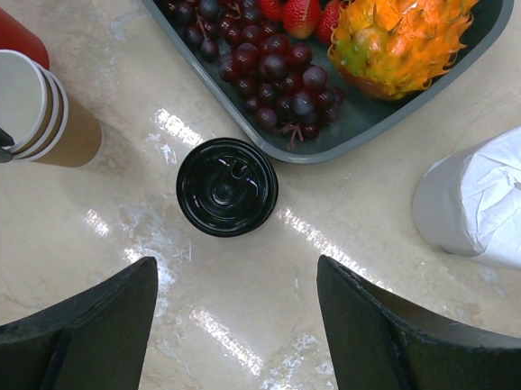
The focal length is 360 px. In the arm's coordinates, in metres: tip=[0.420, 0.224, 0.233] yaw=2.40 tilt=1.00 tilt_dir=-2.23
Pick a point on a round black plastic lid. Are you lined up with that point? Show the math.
Round black plastic lid: at (226, 186)
Going straight down, the gripper lands at: (267, 263)
Offset right in the image ≈ -0.036 m
Offset up in the image ≈ 0.073 m
Image right, in the arm's axes = (cos(yaw), sin(yaw)) = (cos(2.40), sin(2.40)) = (-0.737, 0.675)
Image up, in the arm's axes = (-sin(yaw), cos(yaw)) = (-0.675, -0.737)
Move = offset right × image right + offset up × image up = -0.036 × (-0.737, 0.675) + 0.073 × (-0.675, -0.737) = (-0.023, -0.078) m
Target = tip + move = (0.420, 0.224) + (-0.023, -0.078) = (0.397, 0.146) m
Distance to move = √((-0.023)² + (-0.078)²) = 0.081 m
Lined up (within 0.02 m)? 0.081 ≥ 0.02, so no
